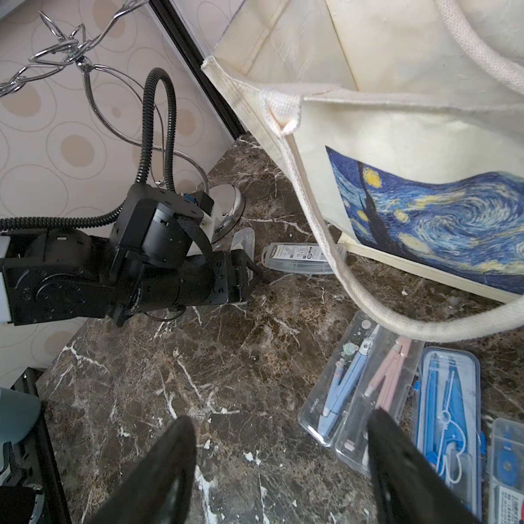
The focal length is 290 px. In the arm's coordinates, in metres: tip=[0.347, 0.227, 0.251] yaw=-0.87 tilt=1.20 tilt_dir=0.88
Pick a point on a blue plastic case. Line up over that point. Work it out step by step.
Blue plastic case: at (447, 398)
Going straight down, the gripper lands at: (394, 489)
Gap right in the image ≈ 0.063 m
Gap up in the image ≈ 0.059 m
Image right, in the arm's axes = (cos(yaw), sin(yaw)) = (cos(-0.87), sin(-0.87)) = (0.645, -0.764)
Image up, in the arm's axes = (-sin(yaw), cos(yaw)) = (0.764, 0.645)
Move = gap right * image right + gap up * image up = 0.063 * (0.645, -0.764) + 0.059 * (0.764, 0.645) = (0.086, -0.010) m
Goal = tip + move = (0.347, 0.227) + (0.086, -0.010) = (0.433, 0.217) m
Length of the move = sqrt(0.086^2 + (-0.010)^2) = 0.087 m
Lined up to begin with (within 0.02 m)? 0.087 >= 0.02, so no
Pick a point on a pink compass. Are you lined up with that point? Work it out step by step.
Pink compass: at (388, 385)
Going straight down, the gripper lands at: (394, 489)
Gap right in the image ≈ 0.016 m (as if seen from straight overhead; perspective puts the point's pixel left of the landing spot)
Gap up in the image ≈ 0.076 m
Image right, in the arm's axes = (cos(yaw), sin(yaw)) = (cos(-0.87), sin(-0.87)) = (0.645, -0.764)
Image up, in the arm's axes = (-sin(yaw), cos(yaw)) = (0.764, 0.645)
Move = gap right * image right + gap up * image up = 0.016 * (0.645, -0.764) + 0.076 * (0.764, 0.645) = (0.068, 0.037) m
Goal = tip + move = (0.347, 0.227) + (0.068, 0.037) = (0.415, 0.264) m
Length of the move = sqrt(0.068^2 + 0.037^2) = 0.077 m
Lined up (within 0.02 m)? 0.077 >= 0.02, so no
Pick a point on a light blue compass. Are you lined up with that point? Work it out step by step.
Light blue compass: at (347, 377)
Going straight down, the gripper lands at: (394, 489)
Gap right in the image ≈ -0.026 m
Gap up in the image ≈ 0.092 m
Image right, in the arm's axes = (cos(yaw), sin(yaw)) = (cos(-0.87), sin(-0.87)) = (0.645, -0.764)
Image up, in the arm's axes = (-sin(yaw), cos(yaw)) = (0.764, 0.645)
Move = gap right * image right + gap up * image up = -0.026 * (0.645, -0.764) + 0.092 * (0.764, 0.645) = (0.054, 0.079) m
Goal = tip + move = (0.347, 0.227) + (0.054, 0.079) = (0.401, 0.306) m
Length of the move = sqrt(0.054^2 + 0.079^2) = 0.096 m
Lined up (within 0.02 m)? 0.096 >= 0.02, so no
